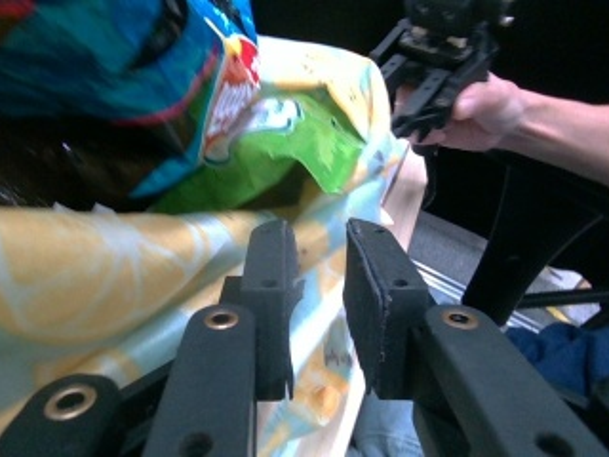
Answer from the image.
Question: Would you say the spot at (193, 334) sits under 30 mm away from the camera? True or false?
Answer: false

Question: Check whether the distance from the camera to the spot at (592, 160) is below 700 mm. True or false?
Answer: true

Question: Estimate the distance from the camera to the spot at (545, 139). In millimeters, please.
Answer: 385

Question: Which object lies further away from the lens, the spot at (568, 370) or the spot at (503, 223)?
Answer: spot at (503, 223)

